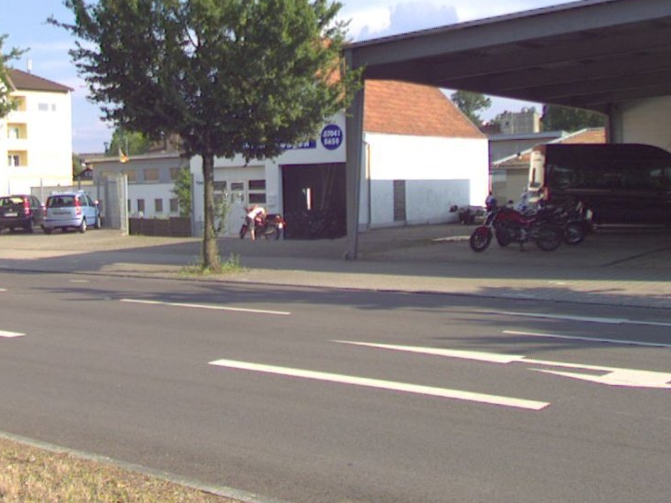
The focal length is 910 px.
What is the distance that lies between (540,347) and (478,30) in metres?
11.0

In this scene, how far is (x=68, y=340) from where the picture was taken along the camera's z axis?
9.96m

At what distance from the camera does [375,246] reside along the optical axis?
25.9m

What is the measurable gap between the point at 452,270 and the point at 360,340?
9113mm

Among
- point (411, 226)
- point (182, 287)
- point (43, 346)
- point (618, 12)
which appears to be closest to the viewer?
point (43, 346)

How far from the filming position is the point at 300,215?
42.5 m

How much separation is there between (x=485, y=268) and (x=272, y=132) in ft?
16.6

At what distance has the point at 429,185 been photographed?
36.8m

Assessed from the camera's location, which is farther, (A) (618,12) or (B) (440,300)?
(A) (618,12)

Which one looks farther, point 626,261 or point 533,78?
point 533,78

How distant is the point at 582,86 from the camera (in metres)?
30.3

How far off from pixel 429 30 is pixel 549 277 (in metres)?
5.79

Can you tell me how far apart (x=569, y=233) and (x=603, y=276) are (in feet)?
23.5

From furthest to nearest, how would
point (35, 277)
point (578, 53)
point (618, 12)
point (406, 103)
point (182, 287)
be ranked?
point (406, 103)
point (578, 53)
point (35, 277)
point (618, 12)
point (182, 287)

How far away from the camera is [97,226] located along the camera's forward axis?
116ft

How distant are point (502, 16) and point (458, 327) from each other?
9524mm

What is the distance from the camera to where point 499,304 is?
13.7 metres

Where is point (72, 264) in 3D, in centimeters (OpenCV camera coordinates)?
(-673, 35, 2252)

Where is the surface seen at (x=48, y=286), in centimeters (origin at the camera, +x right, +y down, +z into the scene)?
(-560, 69, 1714)

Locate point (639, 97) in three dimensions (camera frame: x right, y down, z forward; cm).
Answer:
(1032, -524, 3336)

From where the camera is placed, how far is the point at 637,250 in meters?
23.3

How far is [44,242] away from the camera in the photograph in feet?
102

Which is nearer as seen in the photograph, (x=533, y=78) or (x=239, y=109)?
(x=239, y=109)
